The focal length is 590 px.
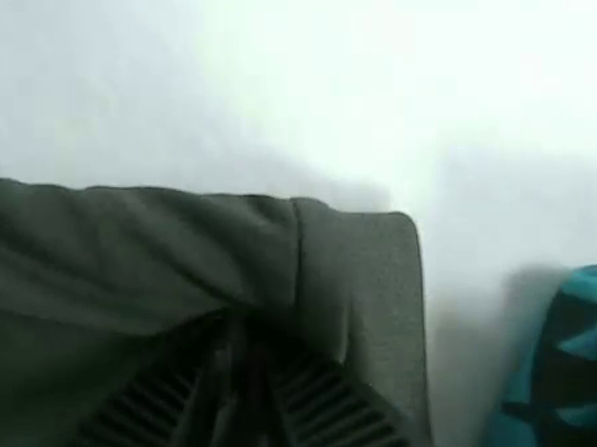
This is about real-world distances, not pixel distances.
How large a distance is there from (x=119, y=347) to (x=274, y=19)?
69 mm

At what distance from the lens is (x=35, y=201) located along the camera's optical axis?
0.361 ft

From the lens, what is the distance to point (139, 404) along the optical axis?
97 mm

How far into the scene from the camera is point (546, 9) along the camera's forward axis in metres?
0.113

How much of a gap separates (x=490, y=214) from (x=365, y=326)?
3.3 centimetres

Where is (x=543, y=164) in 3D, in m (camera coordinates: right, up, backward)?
(0.047, 0.011, -0.117)

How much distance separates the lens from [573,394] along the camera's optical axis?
0.340 feet

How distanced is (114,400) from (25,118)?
0.054 m

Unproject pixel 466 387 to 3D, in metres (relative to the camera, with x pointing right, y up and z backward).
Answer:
(0.034, -0.033, -0.122)

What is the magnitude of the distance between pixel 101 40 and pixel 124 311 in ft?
0.168

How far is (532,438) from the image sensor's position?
10.8 centimetres

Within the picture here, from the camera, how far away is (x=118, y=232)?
0.365ft

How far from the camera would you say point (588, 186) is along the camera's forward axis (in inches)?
4.66

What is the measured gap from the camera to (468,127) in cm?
11.5

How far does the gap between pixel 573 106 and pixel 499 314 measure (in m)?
0.042

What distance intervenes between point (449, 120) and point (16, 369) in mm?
96

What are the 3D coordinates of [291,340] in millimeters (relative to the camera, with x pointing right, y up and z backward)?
(-1, -23, -115)

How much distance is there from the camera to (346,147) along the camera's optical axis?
11.4cm
